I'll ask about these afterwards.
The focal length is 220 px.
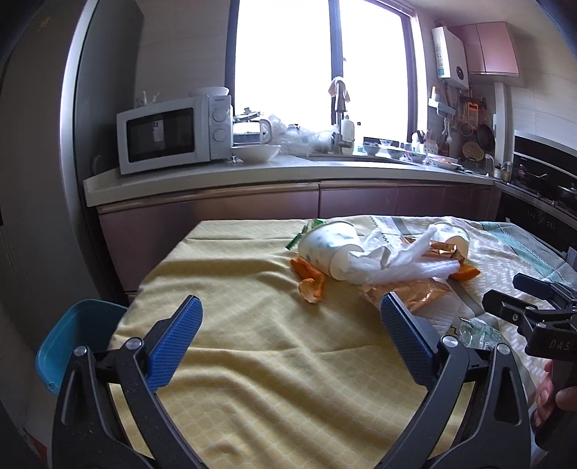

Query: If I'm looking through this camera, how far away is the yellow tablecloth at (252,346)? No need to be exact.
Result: approx. 18 cm
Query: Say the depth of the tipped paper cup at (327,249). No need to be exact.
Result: approx. 27 cm
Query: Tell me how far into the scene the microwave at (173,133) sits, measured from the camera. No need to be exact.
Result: approx. 65 cm
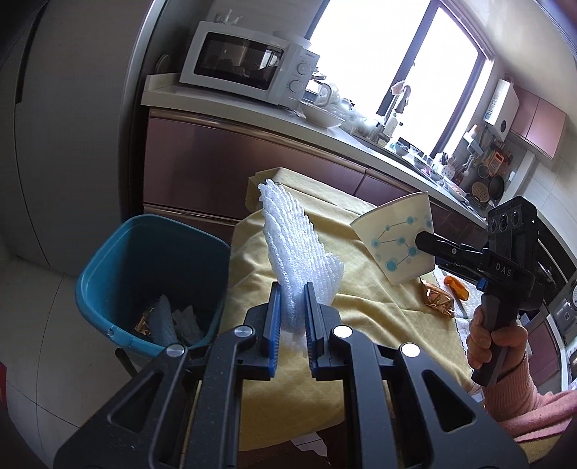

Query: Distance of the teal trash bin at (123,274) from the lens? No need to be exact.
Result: approx. 28 cm
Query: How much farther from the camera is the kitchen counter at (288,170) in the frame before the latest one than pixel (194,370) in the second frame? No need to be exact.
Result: 57 cm
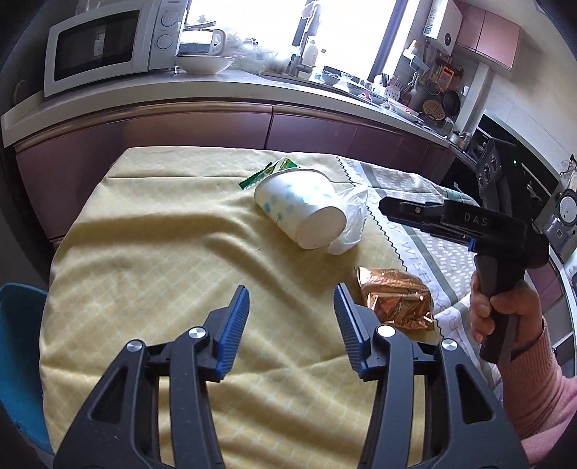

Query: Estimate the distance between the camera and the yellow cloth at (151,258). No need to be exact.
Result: approx. 16 cm
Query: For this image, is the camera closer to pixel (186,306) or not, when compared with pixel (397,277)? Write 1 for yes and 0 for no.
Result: 1
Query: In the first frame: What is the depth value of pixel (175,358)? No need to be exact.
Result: approx. 7 cm
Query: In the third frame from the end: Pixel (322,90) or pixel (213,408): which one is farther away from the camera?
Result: pixel (322,90)
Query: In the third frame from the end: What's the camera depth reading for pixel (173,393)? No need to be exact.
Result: approx. 12 cm
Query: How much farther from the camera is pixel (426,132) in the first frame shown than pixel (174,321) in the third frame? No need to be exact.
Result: 121 cm
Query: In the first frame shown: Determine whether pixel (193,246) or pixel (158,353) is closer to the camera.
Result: pixel (158,353)
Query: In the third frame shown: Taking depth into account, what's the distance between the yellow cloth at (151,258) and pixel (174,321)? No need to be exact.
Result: approx. 6 cm
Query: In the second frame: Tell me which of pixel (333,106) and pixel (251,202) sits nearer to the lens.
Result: pixel (251,202)
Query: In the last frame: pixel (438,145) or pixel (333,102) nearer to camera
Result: pixel (333,102)
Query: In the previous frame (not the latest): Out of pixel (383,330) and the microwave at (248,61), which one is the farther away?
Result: the microwave at (248,61)
